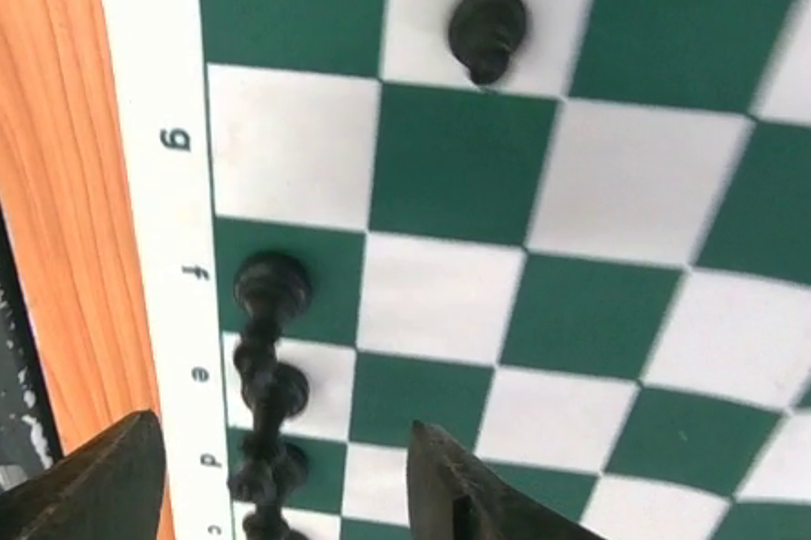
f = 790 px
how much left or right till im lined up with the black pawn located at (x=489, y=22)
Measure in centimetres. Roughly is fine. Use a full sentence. Relative to the jaws, the side-to-side position of the black pawn located at (x=489, y=22) is 4 cm to the right.
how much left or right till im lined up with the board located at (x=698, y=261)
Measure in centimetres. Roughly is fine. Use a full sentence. Relative to the jaws, the side-to-side position of the board located at (x=698, y=261) is 9 cm to the right.
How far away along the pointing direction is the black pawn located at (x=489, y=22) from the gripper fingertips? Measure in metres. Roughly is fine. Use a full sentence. Along the gripper's pointing direction, the black pawn located at (x=489, y=22) lies ahead of the fingertips by 0.05 m.
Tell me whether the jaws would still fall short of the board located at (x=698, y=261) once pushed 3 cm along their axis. Yes.
